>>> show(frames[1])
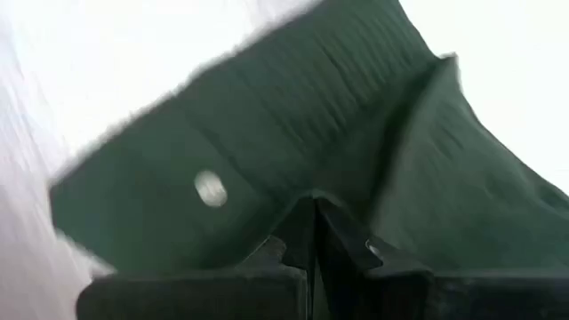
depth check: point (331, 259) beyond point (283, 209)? no
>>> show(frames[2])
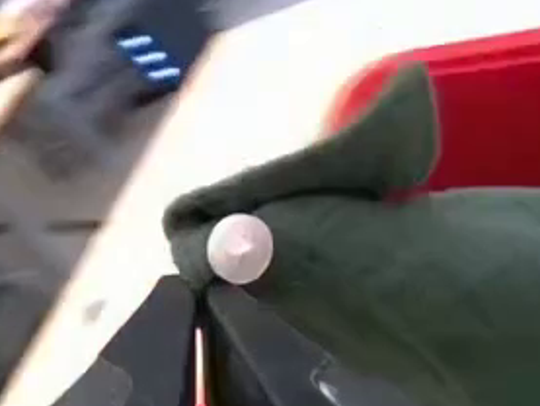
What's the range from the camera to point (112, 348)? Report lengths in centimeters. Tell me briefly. Maybe 7.5 cm.
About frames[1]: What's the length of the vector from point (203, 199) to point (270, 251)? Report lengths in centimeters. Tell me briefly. Somewhere around 9.3 cm.
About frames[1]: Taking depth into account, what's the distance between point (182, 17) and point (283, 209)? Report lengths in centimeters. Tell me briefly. They're about 12.7 cm apart.
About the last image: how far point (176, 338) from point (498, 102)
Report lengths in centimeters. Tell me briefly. Somewhere around 43.6 cm.
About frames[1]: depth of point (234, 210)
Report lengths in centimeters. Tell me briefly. Close to 15.1 cm.
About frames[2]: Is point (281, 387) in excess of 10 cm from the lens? no
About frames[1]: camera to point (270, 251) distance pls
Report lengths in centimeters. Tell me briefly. Approximately 6.6 cm.
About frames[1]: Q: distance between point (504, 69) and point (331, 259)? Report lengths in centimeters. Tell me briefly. ~19.6 cm
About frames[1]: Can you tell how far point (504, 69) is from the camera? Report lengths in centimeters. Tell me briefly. It's about 19.2 cm away.
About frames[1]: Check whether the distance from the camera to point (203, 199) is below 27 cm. yes
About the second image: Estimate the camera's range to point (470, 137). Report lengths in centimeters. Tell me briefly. Approximately 50.7 cm.
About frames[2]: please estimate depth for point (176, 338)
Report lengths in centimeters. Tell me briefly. Roughly 7.9 cm from the viewpoint.
